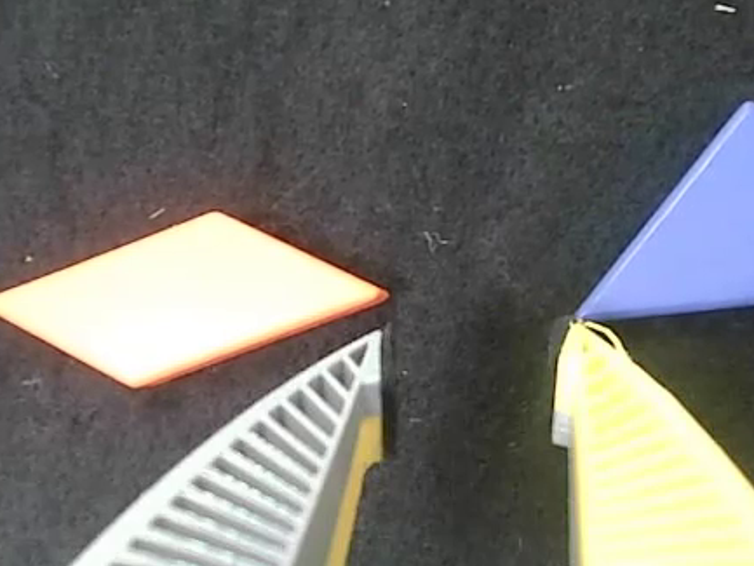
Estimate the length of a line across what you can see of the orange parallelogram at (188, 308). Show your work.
Actual span ~ 2.8 cm
Endpoints: (160, 231), (208, 364)
Span in pixels = sqrt((208 - 160)**2 + (364 - 231)**2) = 141 px
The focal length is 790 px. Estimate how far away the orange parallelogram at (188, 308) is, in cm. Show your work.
Depth = focal length * actual span / span in pixels = 790 * 2.8 / 141 = 15.7 cm
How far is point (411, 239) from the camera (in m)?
0.153
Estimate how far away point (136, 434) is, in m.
0.159
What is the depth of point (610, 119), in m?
0.148
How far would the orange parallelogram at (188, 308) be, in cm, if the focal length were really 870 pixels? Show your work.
Depth = focal length * actual span / span in pixels = 870 * 2.8 / 141 = 17.3 cm
